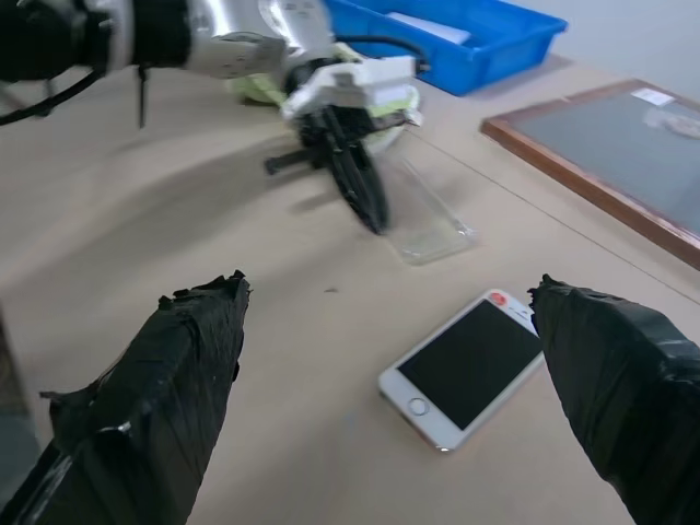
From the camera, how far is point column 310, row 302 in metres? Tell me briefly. Around 0.269 m.
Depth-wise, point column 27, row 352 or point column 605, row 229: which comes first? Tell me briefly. Point column 27, row 352 is closer.
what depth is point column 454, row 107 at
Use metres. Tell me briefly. Around 0.492 m.
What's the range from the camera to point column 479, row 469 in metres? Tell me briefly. Around 0.197 m.
